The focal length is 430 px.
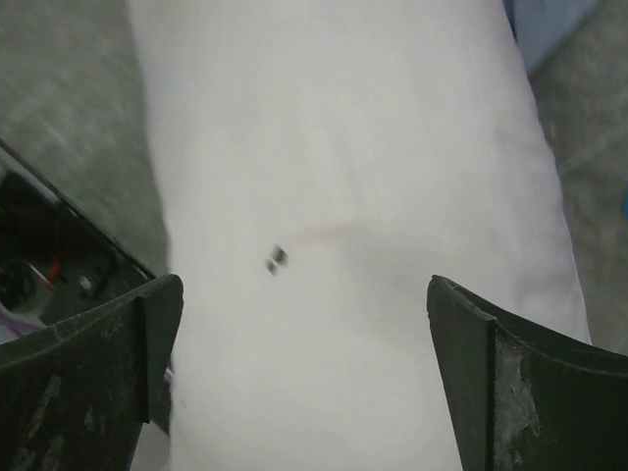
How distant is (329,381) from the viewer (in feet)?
0.819

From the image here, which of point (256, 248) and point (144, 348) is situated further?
point (256, 248)

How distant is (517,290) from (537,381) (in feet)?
0.547

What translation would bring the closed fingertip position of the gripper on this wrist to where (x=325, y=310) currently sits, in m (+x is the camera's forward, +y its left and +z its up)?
(0.097, -0.010, -0.025)

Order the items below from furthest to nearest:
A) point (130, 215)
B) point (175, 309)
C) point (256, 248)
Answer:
point (130, 215)
point (256, 248)
point (175, 309)

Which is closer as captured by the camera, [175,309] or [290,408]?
[175,309]

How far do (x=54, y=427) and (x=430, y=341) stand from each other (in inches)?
7.62

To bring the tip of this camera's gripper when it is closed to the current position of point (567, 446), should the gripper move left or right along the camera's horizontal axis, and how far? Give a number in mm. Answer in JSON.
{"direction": "right", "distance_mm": 43}

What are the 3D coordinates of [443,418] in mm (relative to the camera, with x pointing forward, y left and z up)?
(237, -72, -102)

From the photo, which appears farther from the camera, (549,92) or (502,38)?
(549,92)

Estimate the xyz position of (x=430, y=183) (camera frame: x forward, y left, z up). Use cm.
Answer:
(22.7, -6.2, 2.8)

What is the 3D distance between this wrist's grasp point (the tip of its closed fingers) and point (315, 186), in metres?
0.104

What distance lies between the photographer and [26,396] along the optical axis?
7.1 centimetres

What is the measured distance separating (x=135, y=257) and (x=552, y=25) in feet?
1.546

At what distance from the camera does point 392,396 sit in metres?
0.241

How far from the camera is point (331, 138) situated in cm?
23.8

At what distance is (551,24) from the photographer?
0.356 metres

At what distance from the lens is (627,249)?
36.1 centimetres

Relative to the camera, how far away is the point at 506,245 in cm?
22.3

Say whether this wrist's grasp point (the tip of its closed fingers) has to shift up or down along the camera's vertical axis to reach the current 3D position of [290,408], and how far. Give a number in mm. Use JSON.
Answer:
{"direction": "down", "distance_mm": 87}

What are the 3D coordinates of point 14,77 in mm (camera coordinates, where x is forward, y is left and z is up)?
(547, 387, 204)

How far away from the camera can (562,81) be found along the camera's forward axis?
0.384 metres

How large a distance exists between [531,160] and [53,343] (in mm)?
229

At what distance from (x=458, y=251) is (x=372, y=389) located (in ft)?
0.303

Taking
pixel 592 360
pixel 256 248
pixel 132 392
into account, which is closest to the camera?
pixel 592 360

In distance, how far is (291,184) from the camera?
0.247 metres

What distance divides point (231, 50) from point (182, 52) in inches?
1.57
